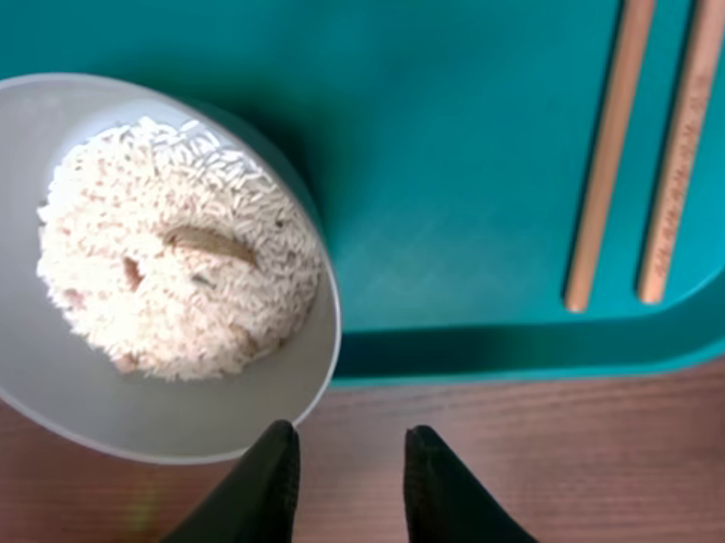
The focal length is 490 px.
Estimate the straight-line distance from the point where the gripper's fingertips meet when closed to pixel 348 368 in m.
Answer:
0.09

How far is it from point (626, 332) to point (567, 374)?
0.03 m

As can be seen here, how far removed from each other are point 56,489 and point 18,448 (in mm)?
31

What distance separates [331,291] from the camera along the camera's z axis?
0.13m

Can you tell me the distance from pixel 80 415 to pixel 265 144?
0.11 metres

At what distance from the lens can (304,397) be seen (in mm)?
146

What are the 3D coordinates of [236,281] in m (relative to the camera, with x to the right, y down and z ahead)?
(-0.041, 0.003, 0.160)

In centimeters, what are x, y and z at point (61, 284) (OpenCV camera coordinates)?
(-10.3, 0.4, 16.5)

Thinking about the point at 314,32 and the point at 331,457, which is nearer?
the point at 314,32

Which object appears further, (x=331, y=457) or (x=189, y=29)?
(x=331, y=457)

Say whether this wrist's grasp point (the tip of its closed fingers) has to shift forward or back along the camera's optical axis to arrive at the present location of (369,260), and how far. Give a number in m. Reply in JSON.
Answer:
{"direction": "forward", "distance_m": 0.077}

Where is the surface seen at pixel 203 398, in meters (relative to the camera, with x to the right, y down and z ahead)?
(-0.057, 0.045, 0.173)

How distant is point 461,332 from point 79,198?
5.45 inches

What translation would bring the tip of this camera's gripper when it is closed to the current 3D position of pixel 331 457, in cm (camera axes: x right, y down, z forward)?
(-1.1, 5.2, 12.9)

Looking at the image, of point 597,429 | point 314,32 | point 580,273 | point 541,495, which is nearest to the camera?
point 314,32

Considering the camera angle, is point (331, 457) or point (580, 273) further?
point (331, 457)

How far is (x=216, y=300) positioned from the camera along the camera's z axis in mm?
164

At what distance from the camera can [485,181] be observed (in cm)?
15.6

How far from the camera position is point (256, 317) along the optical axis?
16.8 cm

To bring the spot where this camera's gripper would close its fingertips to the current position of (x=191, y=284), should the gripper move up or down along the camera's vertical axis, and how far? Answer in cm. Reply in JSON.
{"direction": "up", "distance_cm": 3.0}

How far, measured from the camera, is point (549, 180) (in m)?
0.15

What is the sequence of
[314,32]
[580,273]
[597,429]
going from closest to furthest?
[314,32] → [580,273] → [597,429]

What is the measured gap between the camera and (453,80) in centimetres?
14.2

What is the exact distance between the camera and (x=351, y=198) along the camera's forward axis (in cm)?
16.2

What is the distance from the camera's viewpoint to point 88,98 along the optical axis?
0.14m

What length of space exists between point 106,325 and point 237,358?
0.153ft

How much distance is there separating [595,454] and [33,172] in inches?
9.40
